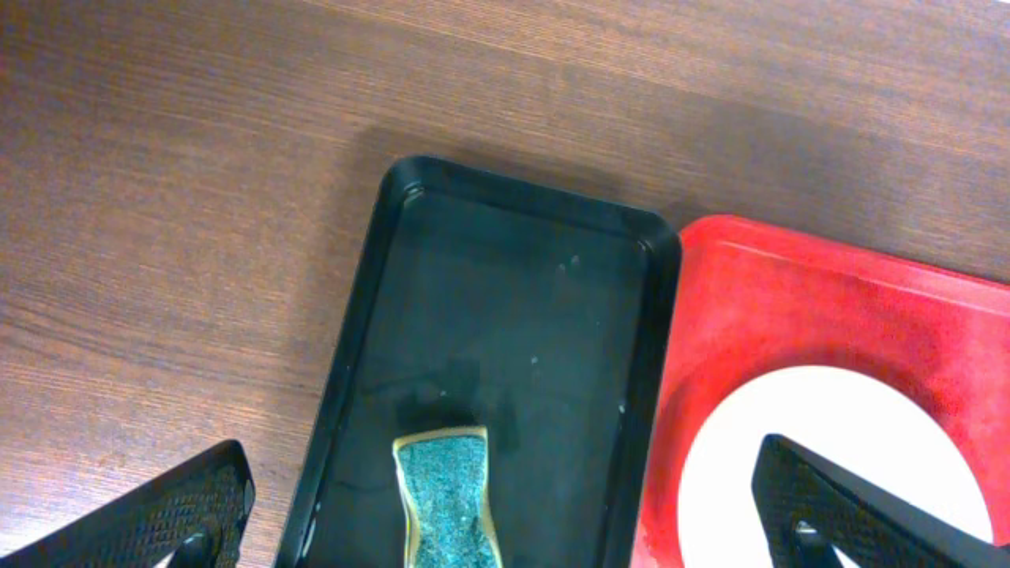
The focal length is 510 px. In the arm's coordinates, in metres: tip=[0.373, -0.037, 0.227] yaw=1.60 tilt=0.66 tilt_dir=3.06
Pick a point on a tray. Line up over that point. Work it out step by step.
Tray: pixel (510, 308)
Where the gripper would land: (472, 412)
Gap right in the picture: about 0.023 m
Gap up in the picture: about 0.067 m
Picture right, in the arm's axes = (cos(yaw), sin(yaw)) = (cos(1.60), sin(1.60)) = (-0.029, 1.000)
Picture up, in the arm's axes = (-sin(yaw), cos(yaw)) = (-1.000, -0.029)
Move = gap right * picture right + gap up * picture up = 0.023 * (-0.029, 1.000) + 0.067 * (-1.000, -0.029) = (-0.068, 0.021) m
Target = tip + move = (0.373, -0.037) + (-0.068, 0.021) = (0.305, -0.016) m
Distance to move = sqrt((-0.068)^2 + 0.021^2) = 0.071 m
Lined up before moving (within 0.02 m)? 0.071 >= 0.02, so no
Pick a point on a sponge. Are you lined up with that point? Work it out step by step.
Sponge: pixel (439, 456)
Where the gripper would land: (472, 412)
Gap right in the picture: about -0.019 m
Gap up in the picture: about -0.023 m
Picture right, in the arm's axes = (cos(yaw), sin(yaw)) = (cos(1.60), sin(1.60)) = (-0.029, 1.000)
Picture up, in the arm's axes = (-sin(yaw), cos(yaw)) = (-1.000, -0.029)
Move = gap right * picture right + gap up * picture up = -0.019 * (-0.029, 1.000) + (-0.023) * (-1.000, -0.029) = (0.024, -0.018) m
Target = tip + move = (0.373, -0.037) + (0.024, -0.018) = (0.397, -0.055) m
Distance to move = sqrt(0.024^2 + (-0.018)^2) = 0.030 m
Lined up (within 0.02 m)? 0.030 >= 0.02, so no
